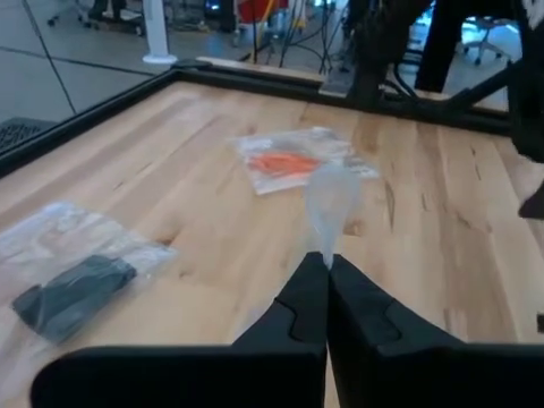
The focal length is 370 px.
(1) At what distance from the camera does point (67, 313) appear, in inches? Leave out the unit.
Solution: 10.2
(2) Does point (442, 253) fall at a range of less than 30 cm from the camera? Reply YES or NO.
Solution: NO
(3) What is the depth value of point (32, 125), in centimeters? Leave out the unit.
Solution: 90.0
